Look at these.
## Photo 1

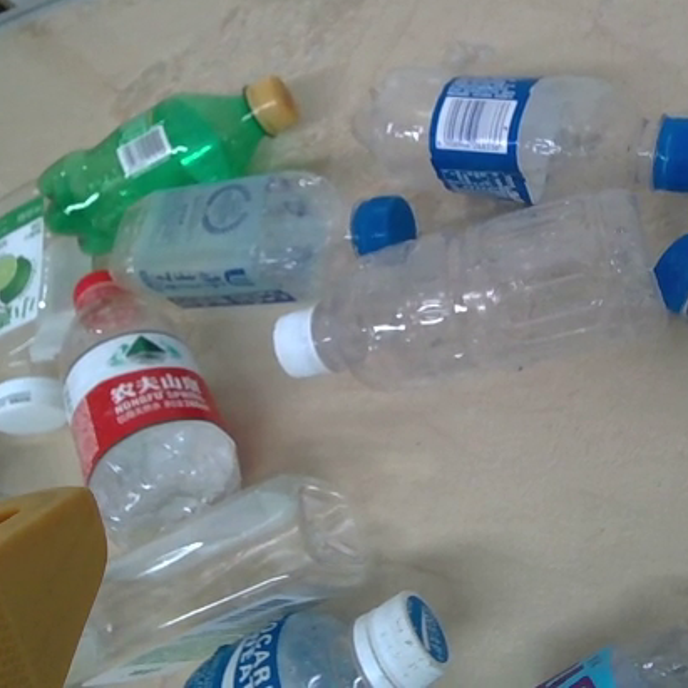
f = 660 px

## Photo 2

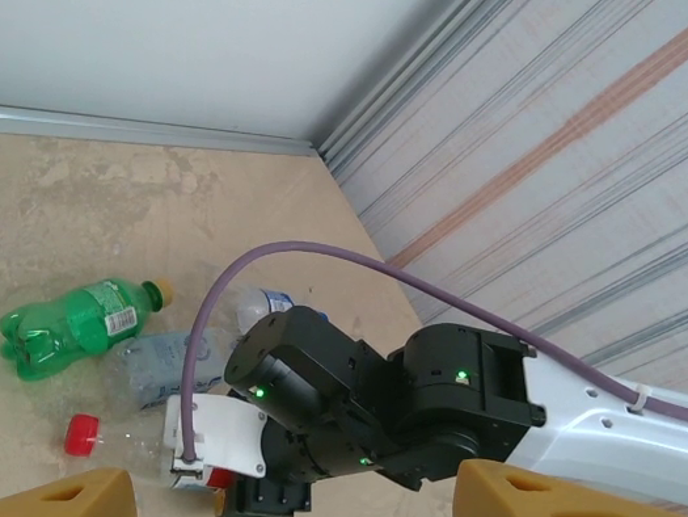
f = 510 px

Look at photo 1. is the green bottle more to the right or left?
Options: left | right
left

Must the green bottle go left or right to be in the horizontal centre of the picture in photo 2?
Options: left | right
right

